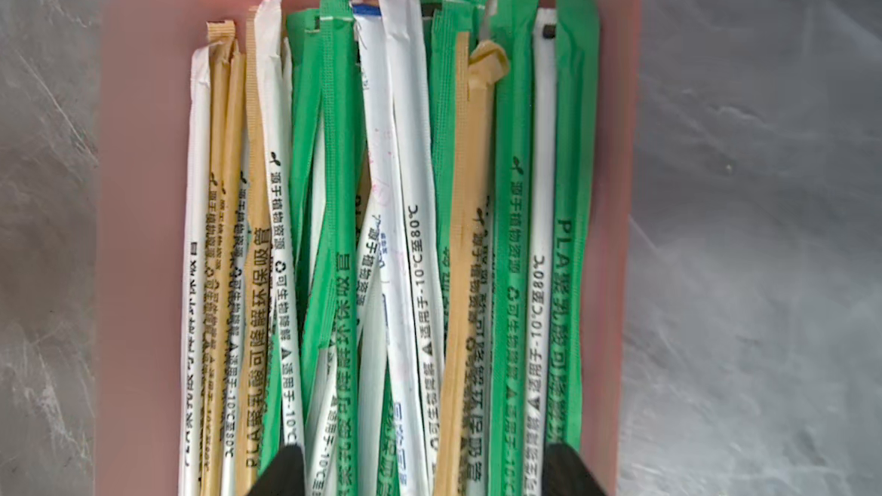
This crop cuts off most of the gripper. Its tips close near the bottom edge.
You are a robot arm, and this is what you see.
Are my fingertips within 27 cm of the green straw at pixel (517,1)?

Yes.

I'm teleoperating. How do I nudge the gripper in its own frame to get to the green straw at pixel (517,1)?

Right by 2.8 cm, up by 6.5 cm, forward by 10.6 cm.

